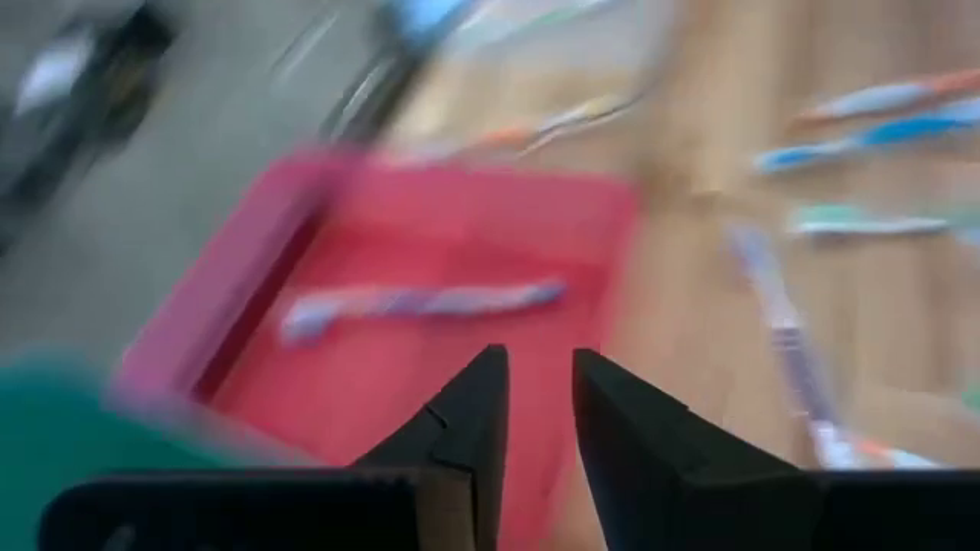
Left or right of the claw is the toothbrush at (893,97)?
Answer:
Right.
Find the gripper-frame vertical offset from the pointing axis to the toothbrush at (893,97). Round it. Don't use digits.
Answer:
Six centimetres up.
if the hand moves 13 centimetres straight ahead, does it still fall short of the toothbrush at (893,97)
Answer:
Yes.
